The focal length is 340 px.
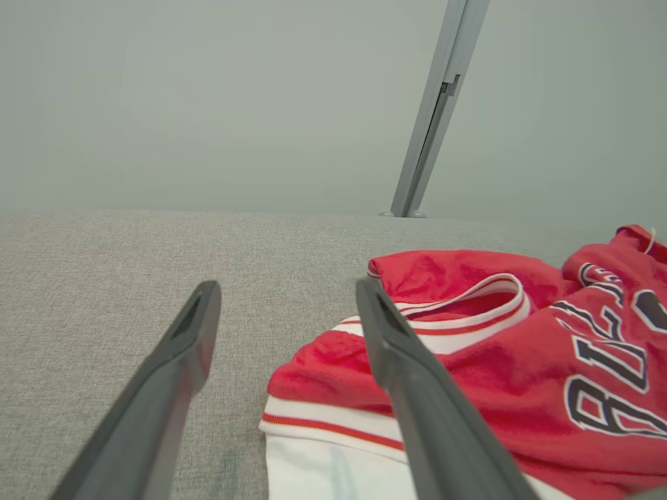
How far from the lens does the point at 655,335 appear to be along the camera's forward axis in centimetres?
21.1

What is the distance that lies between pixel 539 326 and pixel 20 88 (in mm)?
728

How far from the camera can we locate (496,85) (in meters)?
0.651

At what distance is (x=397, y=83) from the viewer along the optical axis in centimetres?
60.8

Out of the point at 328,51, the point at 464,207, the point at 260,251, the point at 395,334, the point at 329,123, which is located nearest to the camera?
the point at 395,334

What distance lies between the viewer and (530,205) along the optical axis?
80.8 cm

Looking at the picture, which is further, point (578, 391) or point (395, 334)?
point (578, 391)

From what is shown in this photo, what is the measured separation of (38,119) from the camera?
0.506 meters

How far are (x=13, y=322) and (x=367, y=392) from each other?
222 millimetres

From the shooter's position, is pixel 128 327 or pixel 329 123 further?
pixel 329 123

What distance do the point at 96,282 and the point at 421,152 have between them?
61.0 centimetres

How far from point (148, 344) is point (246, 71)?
49.5 cm

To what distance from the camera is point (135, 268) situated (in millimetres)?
253

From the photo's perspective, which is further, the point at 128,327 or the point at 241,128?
the point at 241,128

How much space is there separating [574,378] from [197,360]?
18.6cm

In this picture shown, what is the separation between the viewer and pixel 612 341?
20.1 centimetres

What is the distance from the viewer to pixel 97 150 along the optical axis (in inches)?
21.74

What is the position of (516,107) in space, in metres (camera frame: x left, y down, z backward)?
(-0.341, -0.266, -0.679)

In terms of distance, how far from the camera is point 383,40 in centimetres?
56.8

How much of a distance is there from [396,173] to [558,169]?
0.361 meters

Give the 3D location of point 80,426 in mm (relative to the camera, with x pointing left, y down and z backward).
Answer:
(122, 86, -145)

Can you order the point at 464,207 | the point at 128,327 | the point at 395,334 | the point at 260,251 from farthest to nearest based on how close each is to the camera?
1. the point at 464,207
2. the point at 260,251
3. the point at 128,327
4. the point at 395,334

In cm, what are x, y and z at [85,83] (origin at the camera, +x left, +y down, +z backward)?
(39.0, -26.5, -50.0)
